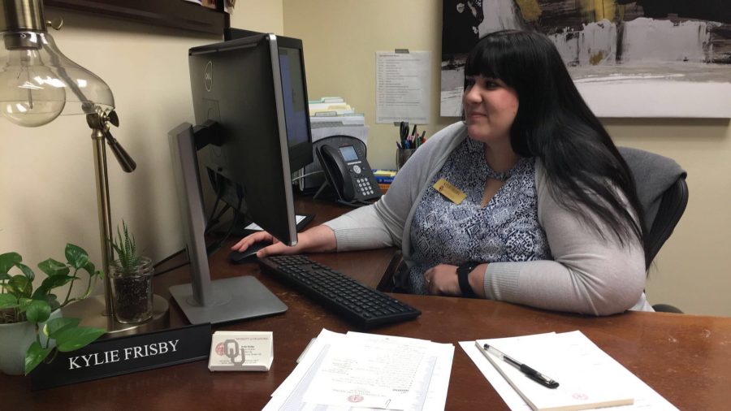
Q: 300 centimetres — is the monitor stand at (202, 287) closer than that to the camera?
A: Yes
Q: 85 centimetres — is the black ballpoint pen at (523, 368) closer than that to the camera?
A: No
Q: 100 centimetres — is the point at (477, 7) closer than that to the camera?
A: No
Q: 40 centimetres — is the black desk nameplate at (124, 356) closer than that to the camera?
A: No
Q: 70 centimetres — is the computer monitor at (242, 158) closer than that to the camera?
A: No
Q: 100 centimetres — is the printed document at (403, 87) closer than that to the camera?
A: No
